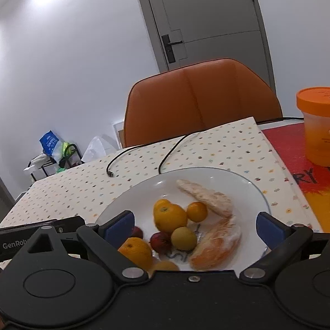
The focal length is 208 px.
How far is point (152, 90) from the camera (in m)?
0.566
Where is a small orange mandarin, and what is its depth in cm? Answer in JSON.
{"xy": [197, 211], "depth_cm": 23.1}
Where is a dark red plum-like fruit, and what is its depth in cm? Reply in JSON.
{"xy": [159, 241], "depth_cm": 20.5}
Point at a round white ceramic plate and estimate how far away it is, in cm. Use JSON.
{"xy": [246, 187], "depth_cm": 22.8}
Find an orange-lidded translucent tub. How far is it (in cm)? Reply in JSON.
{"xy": [327, 125], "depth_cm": 23.7}
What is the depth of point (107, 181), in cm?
39.3
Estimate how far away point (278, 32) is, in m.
1.096
